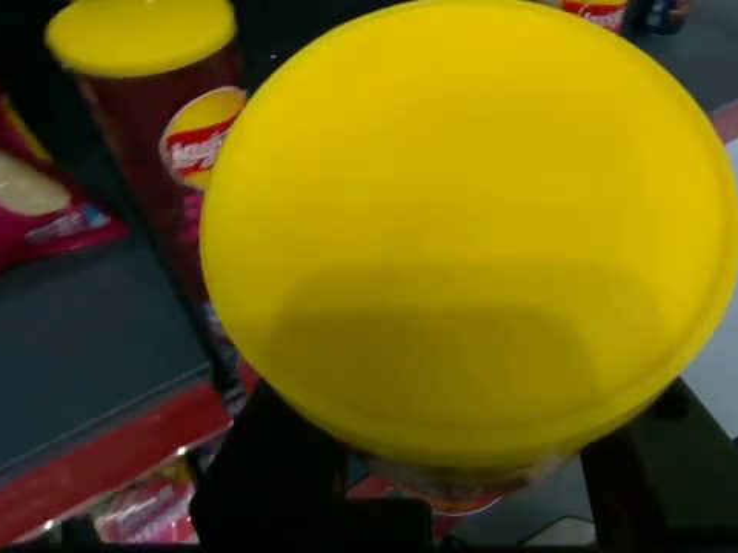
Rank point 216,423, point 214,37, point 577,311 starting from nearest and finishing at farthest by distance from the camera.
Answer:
point 577,311 → point 214,37 → point 216,423

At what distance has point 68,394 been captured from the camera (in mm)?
324

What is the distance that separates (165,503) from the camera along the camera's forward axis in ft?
2.096

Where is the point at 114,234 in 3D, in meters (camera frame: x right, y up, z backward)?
(-0.194, 0.032, -0.404)

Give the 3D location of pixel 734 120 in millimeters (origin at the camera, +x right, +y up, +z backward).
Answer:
(392, 168, -498)

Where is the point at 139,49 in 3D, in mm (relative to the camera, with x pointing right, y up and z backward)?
(-86, 86, -198)

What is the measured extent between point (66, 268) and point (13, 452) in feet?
0.456

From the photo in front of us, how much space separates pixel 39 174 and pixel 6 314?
0.348ft

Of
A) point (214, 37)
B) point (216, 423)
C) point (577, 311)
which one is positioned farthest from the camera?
point (216, 423)

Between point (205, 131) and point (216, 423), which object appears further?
point (216, 423)

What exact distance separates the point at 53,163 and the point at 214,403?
0.251 metres

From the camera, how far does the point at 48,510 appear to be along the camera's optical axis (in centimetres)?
28.5

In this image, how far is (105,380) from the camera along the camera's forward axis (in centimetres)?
32.9

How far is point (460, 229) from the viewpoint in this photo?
0.065m

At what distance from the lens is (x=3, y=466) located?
293mm

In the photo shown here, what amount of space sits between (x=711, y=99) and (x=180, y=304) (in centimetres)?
56.3

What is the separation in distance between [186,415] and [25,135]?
263mm

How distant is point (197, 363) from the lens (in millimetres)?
336

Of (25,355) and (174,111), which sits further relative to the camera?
(25,355)

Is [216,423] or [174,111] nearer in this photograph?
[174,111]

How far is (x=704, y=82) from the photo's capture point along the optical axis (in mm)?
530

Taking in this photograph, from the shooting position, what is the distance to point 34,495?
0.289 m

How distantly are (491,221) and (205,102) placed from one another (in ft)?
0.604
